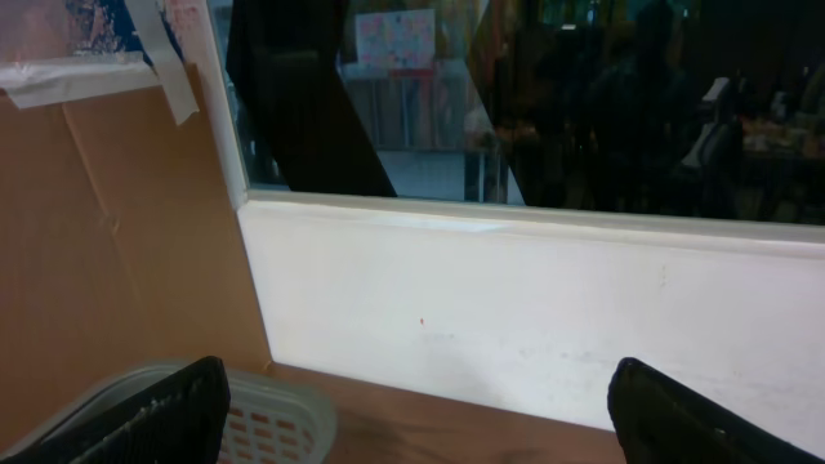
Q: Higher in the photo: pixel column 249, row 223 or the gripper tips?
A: pixel column 249, row 223
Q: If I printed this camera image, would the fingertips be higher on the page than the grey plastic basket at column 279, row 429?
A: yes
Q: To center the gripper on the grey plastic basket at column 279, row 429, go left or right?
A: left
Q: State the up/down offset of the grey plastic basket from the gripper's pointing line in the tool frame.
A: down 334 millimetres
